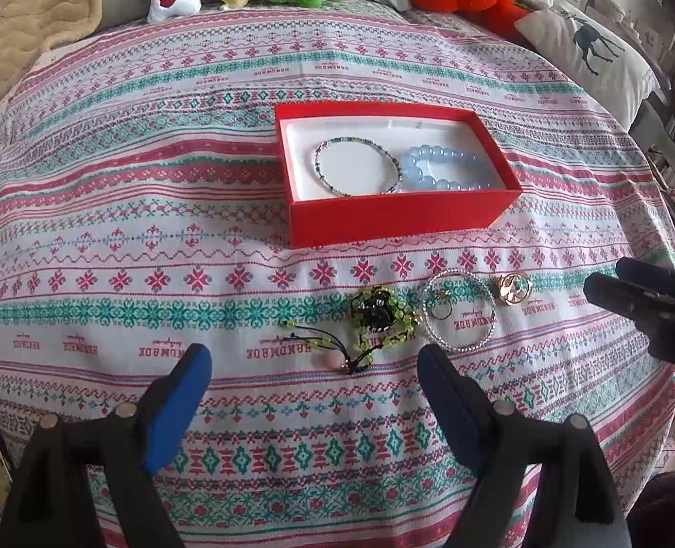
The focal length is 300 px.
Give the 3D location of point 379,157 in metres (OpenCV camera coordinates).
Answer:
(0.032, -0.086, 0.209)

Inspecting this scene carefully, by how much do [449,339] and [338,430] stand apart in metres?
0.095

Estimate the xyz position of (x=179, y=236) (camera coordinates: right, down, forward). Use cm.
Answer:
(-10.7, -2.5, 18.3)

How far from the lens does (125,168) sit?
20.2cm

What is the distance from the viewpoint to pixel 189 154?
0.704 feet

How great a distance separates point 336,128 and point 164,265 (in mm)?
160

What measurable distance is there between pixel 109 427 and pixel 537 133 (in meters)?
0.512

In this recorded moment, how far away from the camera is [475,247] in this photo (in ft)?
0.732

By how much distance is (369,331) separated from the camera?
19.0cm

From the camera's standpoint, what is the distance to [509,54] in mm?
334

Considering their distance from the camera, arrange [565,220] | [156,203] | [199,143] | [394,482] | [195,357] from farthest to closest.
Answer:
[565,220] > [199,143] > [156,203] > [394,482] > [195,357]

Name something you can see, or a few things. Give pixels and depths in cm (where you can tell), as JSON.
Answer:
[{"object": "red box", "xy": [393, 214], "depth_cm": 19.1}, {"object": "pale blue bead bracelet", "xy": [441, 168]}, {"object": "thin beaded bracelet", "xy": [356, 165]}, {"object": "clear crystal bracelet", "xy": [459, 311]}]

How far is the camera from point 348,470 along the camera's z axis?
14.5cm

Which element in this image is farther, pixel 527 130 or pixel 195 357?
pixel 527 130

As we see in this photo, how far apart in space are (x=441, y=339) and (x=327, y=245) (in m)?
0.104

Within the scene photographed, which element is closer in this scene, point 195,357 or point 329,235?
point 195,357

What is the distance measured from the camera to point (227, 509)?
0.119m

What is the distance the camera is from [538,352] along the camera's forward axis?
0.636ft
